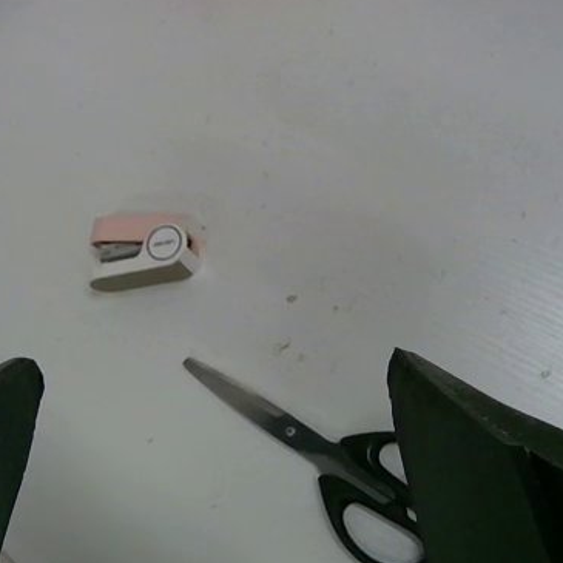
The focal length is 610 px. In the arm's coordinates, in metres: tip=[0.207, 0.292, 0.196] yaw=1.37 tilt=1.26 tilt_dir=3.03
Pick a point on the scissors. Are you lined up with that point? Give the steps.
Scissors: pixel (316, 455)
Where the gripper would land if lowered straight down: (326, 448)
Error right in the picture ≈ -0.005 m
Error up in the picture ≈ -0.003 m
Picture right, in the arm's axes = (cos(yaw), sin(yaw)) = (cos(1.37), sin(1.37)) = (0.199, 0.980)
Picture up, in the arm's axes = (-sin(yaw), cos(yaw)) = (-0.980, 0.199)
Move = error right · picture right + error up · picture up = -0.005 · (0.199, 0.980) + (-0.003) · (-0.980, 0.199) = (0.002, -0.005) m
New position = tip + move = (0.207, 0.292) + (0.002, -0.005) = (0.209, 0.287) m
Distance to move = √(0.002² + (-0.005)²) = 0.005 m
Lined up (within 0.02 m)? 0.005 < 0.02, so yes
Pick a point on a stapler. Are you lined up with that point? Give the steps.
Stapler: pixel (142, 252)
Where the gripper would land if lowered straight down: (326, 448)
Error right in the picture ≈ -0.091 m
Error up in the picture ≈ 0.107 m
Picture right, in the arm's axes = (cos(yaw), sin(yaw)) = (cos(1.37), sin(1.37)) = (0.199, 0.980)
Picture up, in the arm's axes = (-sin(yaw), cos(yaw)) = (-0.980, 0.199)
Move = error right · picture right + error up · picture up = -0.091 · (0.199, 0.980) + 0.107 · (-0.980, 0.199) = (-0.123, -0.068) m
New position = tip + move = (0.207, 0.292) + (-0.123, -0.068) = (0.084, 0.224) m
Distance to move = √((-0.123)² + (-0.068)²) = 0.141 m
Lined up (within 0.02 m)? 0.141 ≥ 0.02, so no
